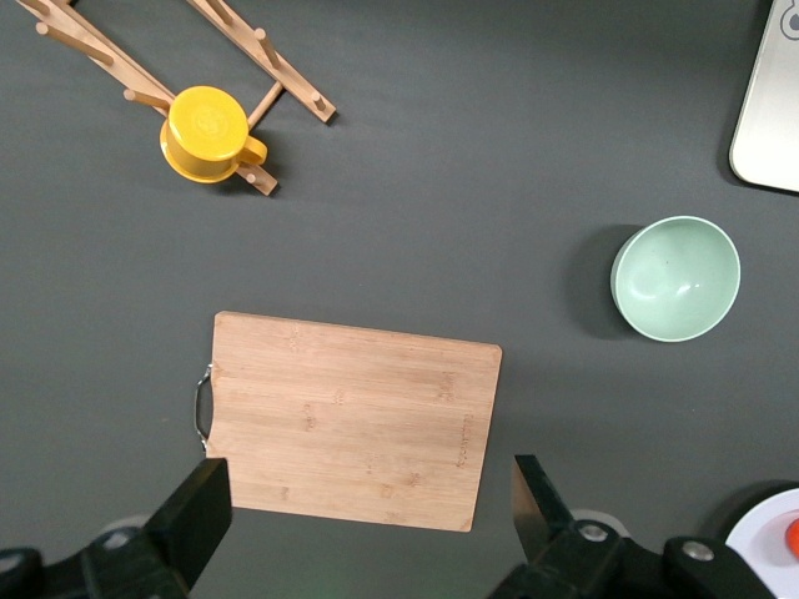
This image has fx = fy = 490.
1. how far do I still have to push forward to be even with the cutting board at 350,417
The cutting board at 350,417 is 0.400 m ahead.
2. Check whether the cutting board at 350,417 lies right of the TCP. Answer yes or no.
no
